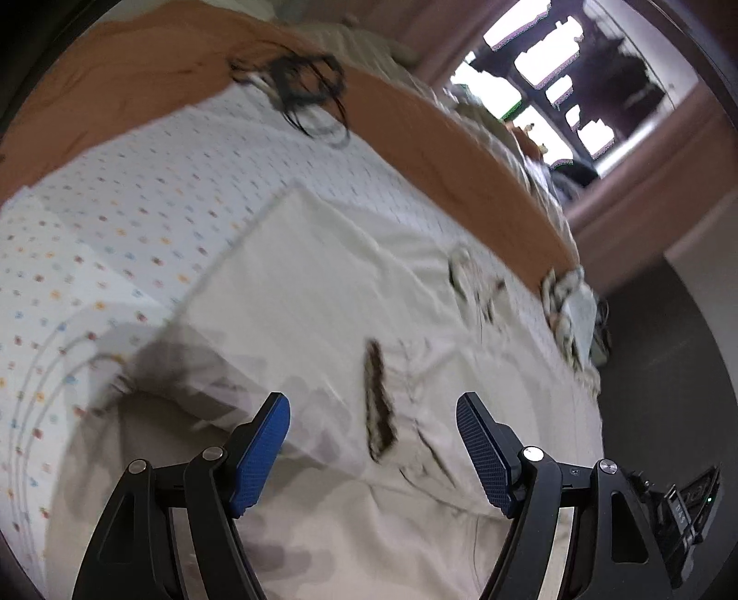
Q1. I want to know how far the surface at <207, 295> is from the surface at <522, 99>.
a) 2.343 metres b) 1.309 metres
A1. a

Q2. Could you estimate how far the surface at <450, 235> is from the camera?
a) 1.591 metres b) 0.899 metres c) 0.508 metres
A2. c

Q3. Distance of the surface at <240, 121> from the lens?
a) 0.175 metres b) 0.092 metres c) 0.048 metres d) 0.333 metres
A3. d

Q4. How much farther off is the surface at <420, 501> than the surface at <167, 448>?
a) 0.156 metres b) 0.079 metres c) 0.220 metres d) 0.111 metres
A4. b

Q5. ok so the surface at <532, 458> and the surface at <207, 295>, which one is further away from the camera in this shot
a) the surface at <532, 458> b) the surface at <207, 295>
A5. b

